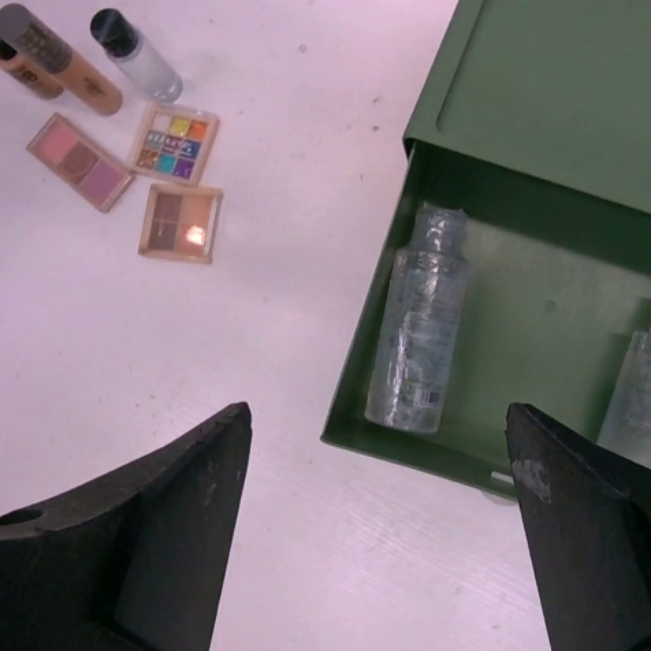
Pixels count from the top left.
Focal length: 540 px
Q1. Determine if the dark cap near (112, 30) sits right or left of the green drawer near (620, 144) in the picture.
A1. left

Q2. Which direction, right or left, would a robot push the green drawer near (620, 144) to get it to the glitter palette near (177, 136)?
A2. left

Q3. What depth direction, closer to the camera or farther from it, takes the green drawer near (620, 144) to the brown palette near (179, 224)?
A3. farther

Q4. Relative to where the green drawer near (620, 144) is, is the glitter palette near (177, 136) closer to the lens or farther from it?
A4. farther

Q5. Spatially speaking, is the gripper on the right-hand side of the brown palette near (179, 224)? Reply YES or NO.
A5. YES

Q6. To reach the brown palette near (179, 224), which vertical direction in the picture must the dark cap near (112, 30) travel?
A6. down

